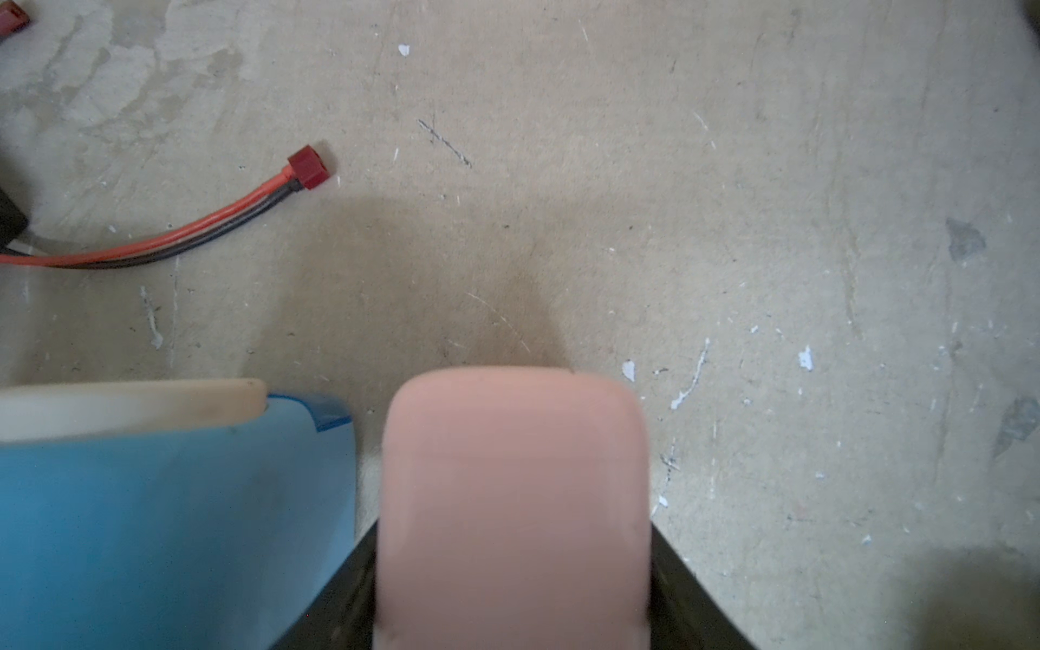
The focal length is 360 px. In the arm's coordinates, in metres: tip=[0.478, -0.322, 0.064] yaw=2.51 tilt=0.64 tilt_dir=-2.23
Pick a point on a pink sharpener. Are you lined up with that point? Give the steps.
Pink sharpener: at (515, 478)
Spot straight below the gripper: (516, 525)
Error right in the image ≈ -0.001 m
Error up in the image ≈ 0.018 m
Image right, in the arm's axes = (cos(yaw), sin(yaw)) = (cos(2.51), sin(2.51)) = (-0.807, 0.590)
Image up, in the arm's axes = (-sin(yaw), cos(yaw)) = (-0.590, -0.807)
Move = error right × image right + error up × image up = -0.001 × (-0.807, 0.590) + 0.018 × (-0.590, -0.807) = (-0.010, -0.015) m
Target = tip + move = (0.478, -0.322) + (-0.010, -0.015) = (0.468, -0.337) m
Length of the move = √((-0.010)² + (-0.015)²) = 0.018 m
Lined up (within 0.02 m)? 0.018 < 0.02, so yes
